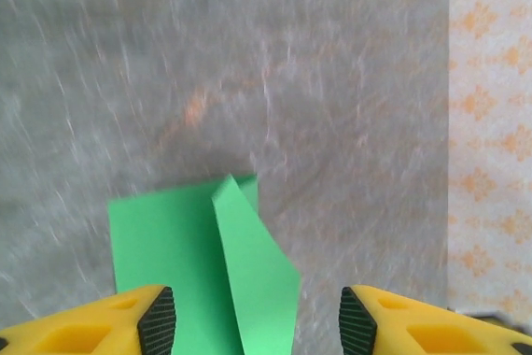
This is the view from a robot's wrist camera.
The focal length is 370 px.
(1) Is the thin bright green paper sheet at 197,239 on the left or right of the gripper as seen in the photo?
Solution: Left.
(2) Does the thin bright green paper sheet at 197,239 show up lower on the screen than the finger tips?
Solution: No.
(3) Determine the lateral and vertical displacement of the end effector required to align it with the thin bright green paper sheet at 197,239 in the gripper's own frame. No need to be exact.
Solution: Left: 1 inch, down: 2 inches.
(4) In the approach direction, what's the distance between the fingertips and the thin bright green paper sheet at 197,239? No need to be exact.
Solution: 3 inches.
